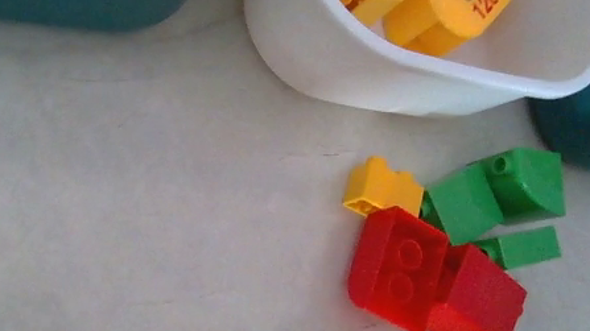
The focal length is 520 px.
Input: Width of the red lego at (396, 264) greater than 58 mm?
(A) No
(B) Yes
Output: A
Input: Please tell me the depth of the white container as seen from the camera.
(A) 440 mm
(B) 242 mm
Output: B
